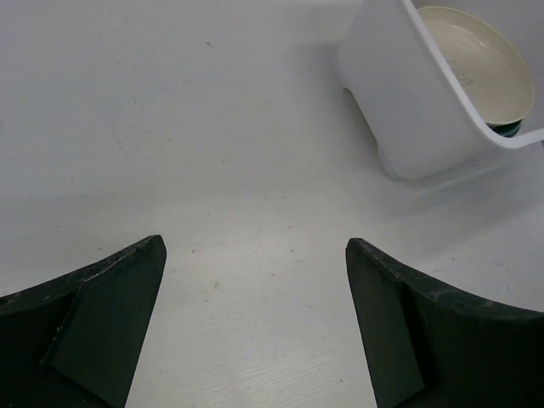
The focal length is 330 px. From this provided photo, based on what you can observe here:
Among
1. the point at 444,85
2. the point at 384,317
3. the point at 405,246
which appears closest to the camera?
the point at 384,317

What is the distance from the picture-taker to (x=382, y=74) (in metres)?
0.421

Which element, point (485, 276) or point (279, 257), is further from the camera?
point (485, 276)

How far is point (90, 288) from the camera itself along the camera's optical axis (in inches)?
3.55

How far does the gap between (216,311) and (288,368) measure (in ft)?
0.327

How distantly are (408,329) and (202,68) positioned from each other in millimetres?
441

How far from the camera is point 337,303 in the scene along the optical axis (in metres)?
0.396

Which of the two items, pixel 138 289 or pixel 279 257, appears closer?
pixel 138 289

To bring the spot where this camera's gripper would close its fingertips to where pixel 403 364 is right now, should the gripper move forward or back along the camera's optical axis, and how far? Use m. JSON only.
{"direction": "back", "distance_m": 0.062}

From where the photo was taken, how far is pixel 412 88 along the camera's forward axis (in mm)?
380

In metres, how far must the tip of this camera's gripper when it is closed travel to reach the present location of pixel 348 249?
0.042

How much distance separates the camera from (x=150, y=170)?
383mm

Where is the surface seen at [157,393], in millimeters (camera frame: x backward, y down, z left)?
(-316, 179, 103)

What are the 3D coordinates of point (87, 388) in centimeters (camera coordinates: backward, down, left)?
(-8.9, 4.9, 4.8)

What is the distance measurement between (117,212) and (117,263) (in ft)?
0.899

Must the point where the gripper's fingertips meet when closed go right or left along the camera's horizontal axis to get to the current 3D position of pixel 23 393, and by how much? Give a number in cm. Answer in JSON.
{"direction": "left", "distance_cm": 4.6}

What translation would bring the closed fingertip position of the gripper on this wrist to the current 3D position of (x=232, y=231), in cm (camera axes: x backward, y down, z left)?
(-23.9, 1.2, 3.3)

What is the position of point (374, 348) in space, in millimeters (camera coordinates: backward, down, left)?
(-111, 47, -37)

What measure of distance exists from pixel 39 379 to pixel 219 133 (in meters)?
0.376

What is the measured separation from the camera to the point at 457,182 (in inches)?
20.30

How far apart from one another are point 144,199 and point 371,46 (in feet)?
1.111

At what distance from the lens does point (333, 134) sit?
47.5 centimetres

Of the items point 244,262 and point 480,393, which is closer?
point 480,393

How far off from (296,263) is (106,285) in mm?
313

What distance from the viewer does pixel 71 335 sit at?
0.267 feet

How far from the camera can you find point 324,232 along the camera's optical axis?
0.421 metres

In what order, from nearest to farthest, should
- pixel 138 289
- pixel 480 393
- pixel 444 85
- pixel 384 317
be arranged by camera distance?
pixel 480 393
pixel 384 317
pixel 138 289
pixel 444 85
